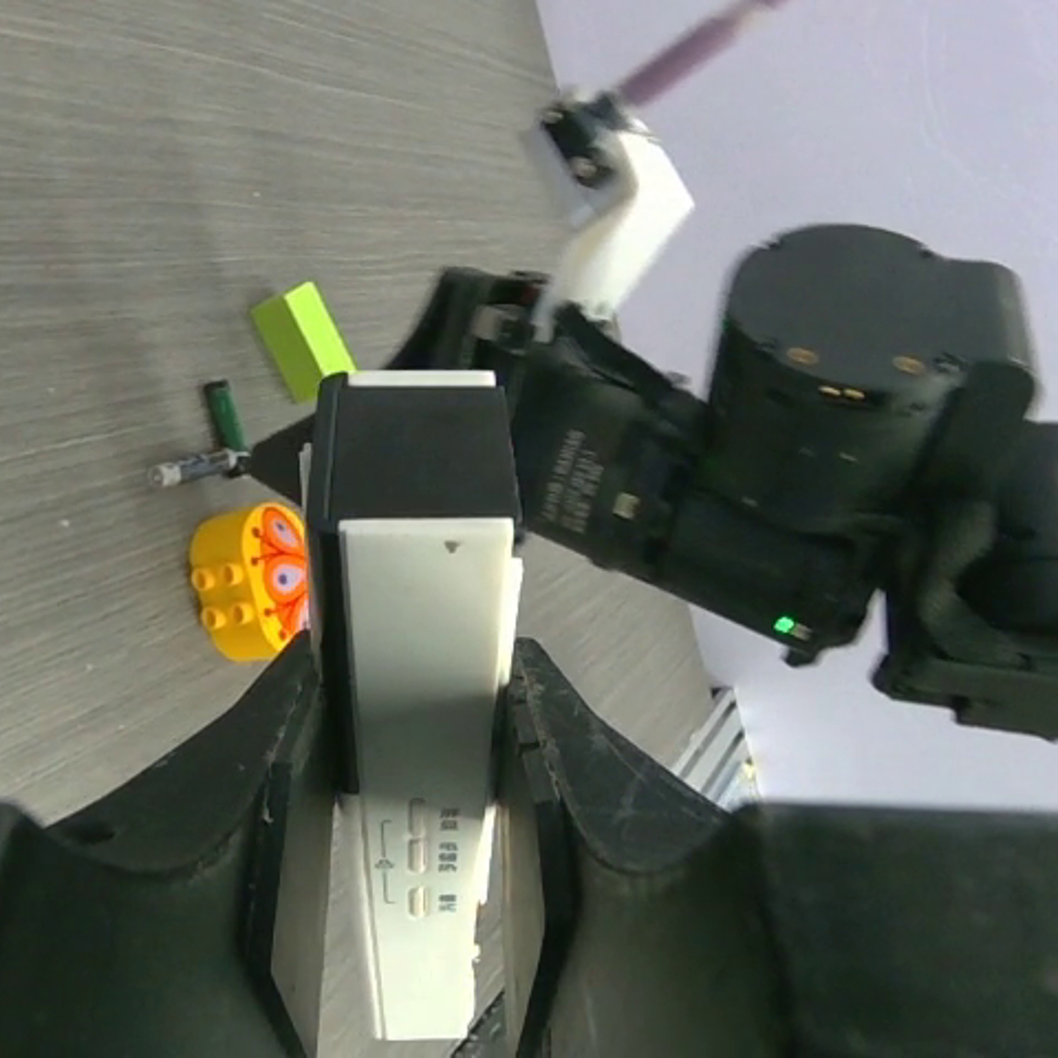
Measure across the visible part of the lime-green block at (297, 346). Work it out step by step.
Physical size ≈ 3.3 cm
Edges: (273, 358), (336, 327)
Size in pixels = √((336 − 273)² + (358 − 327)²) = 70 px
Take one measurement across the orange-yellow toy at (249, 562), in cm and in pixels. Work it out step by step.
Physical size ≈ 6.2 cm
Edges: (249, 510), (249, 660)
Size in pixels = 660 − 510 = 150 px
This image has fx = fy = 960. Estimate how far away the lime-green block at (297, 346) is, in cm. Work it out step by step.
Depth = focal length × physical size ÷ size in pixels = 960 × 3.3 ÷ 70 = 45.3 cm
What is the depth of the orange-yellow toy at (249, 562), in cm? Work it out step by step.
Depth = focal length × physical size ÷ size in pixels = 960 × 6.2 ÷ 150 = 39.7 cm
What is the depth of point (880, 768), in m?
0.818
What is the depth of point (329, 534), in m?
0.101
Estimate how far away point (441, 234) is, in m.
0.605
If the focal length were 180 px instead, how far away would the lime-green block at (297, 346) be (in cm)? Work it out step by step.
Depth = focal length × physical size ÷ size in pixels = 180 × 3.3 ÷ 70 = 8.5 cm
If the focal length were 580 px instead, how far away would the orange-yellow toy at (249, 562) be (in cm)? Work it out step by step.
Depth = focal length × physical size ÷ size in pixels = 580 × 6.2 ÷ 150 = 24.0 cm
